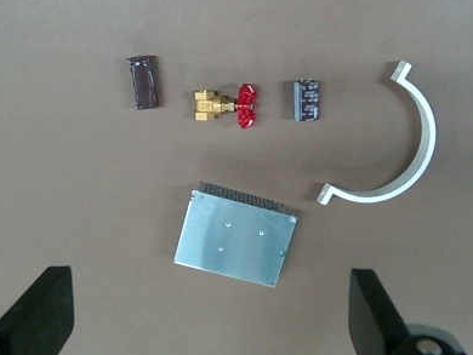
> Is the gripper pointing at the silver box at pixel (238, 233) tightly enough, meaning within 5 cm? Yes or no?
No.
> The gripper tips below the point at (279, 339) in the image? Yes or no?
No.
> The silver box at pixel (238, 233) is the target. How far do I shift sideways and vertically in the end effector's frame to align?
0.7 cm to the right / 11.4 cm down.
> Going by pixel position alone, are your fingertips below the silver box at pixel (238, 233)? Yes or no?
Yes.
